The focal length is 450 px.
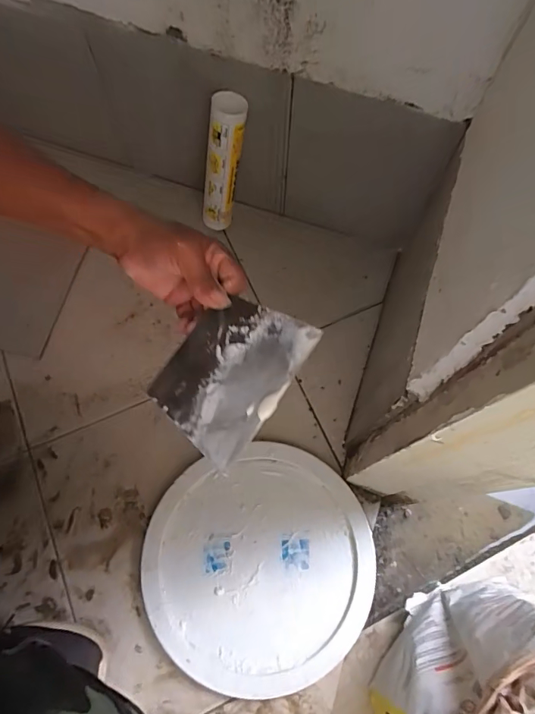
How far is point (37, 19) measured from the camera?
0.649 m

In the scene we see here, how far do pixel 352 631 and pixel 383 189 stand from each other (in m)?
0.640

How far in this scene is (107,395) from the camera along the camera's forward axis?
69.5 centimetres

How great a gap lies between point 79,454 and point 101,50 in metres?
0.596

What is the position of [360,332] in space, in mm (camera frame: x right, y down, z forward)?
(154, -40, 737)

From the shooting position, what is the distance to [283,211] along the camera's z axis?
32.33 inches

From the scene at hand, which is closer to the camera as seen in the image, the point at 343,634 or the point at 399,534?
the point at 343,634

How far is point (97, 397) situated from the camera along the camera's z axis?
69.5 cm

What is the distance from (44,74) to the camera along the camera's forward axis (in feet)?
2.444

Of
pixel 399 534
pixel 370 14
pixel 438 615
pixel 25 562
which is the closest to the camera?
pixel 370 14

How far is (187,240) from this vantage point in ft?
1.327

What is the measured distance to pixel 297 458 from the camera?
2.109 ft

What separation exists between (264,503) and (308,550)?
0.085 m

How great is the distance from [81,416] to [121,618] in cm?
28.7

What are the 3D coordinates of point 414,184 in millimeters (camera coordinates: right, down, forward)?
(227, -264, 682)

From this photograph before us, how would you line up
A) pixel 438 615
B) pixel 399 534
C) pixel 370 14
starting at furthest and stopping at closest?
pixel 399 534 → pixel 438 615 → pixel 370 14

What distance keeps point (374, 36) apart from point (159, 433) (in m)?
0.581

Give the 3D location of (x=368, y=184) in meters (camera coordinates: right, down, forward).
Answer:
(0.163, -0.277, 0.713)

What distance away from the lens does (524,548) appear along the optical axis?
0.658 metres

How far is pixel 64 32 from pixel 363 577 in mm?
874

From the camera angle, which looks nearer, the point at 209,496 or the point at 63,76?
the point at 209,496

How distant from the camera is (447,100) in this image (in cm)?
53.2
